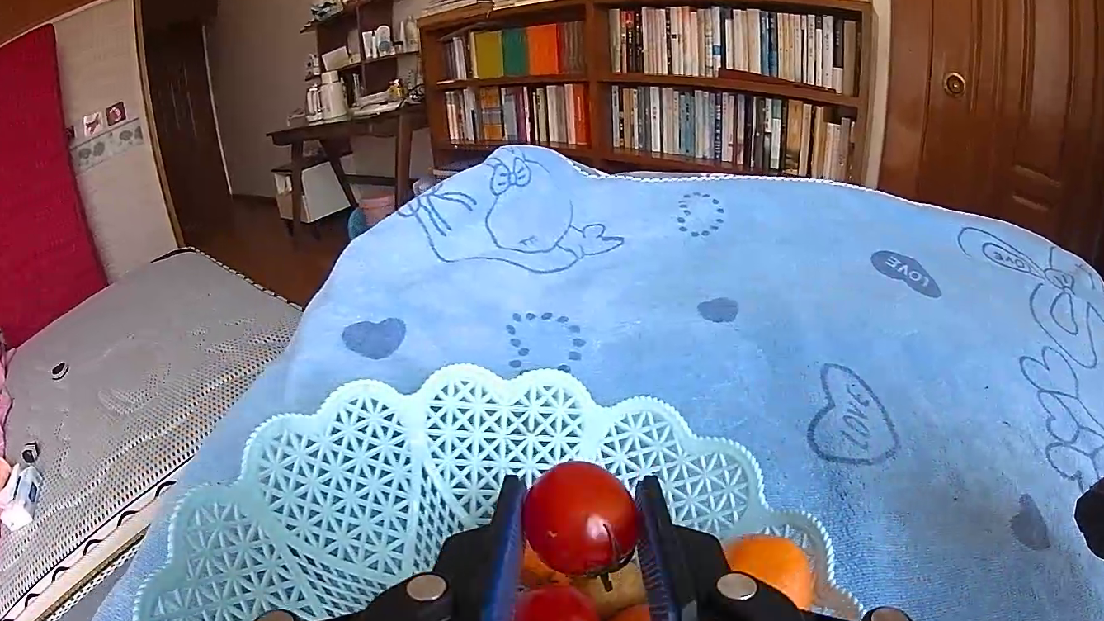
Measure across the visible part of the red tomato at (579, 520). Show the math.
True size ≈ 2.6 cm
Edge pixels: (570, 461), (588, 574)
Apparent size = √((588 - 570)² + (574 - 461)²) = 114 px
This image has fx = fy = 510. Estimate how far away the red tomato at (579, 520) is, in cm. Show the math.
Depth = focal length × true size / apparent size = 510 × 2.6 / 114 = 11.6 cm
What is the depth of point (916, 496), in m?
0.206
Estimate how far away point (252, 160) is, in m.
3.611
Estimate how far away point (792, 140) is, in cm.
120.5
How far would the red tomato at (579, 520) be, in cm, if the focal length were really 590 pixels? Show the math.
Depth = focal length × true size / apparent size = 590 × 2.6 / 114 = 13.5 cm
